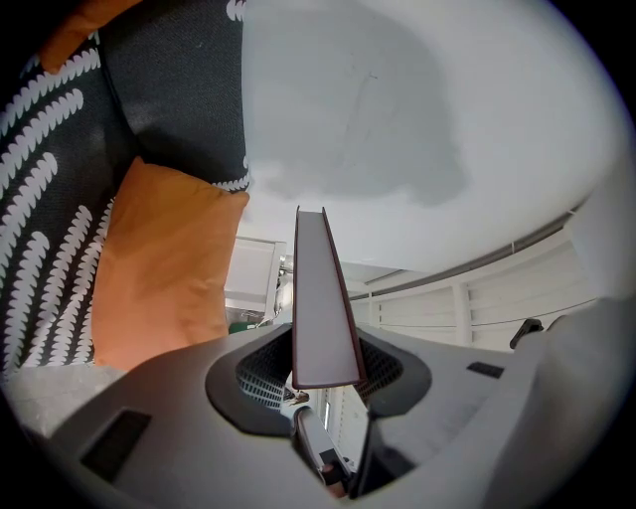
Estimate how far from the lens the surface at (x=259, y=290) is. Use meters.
0.918 m
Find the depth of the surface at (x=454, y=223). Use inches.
28.0 in
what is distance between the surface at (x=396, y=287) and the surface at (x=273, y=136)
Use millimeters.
2877 mm
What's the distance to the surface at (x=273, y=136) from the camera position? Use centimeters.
38.2 cm
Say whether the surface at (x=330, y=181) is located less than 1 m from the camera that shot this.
yes
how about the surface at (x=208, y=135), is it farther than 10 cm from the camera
yes
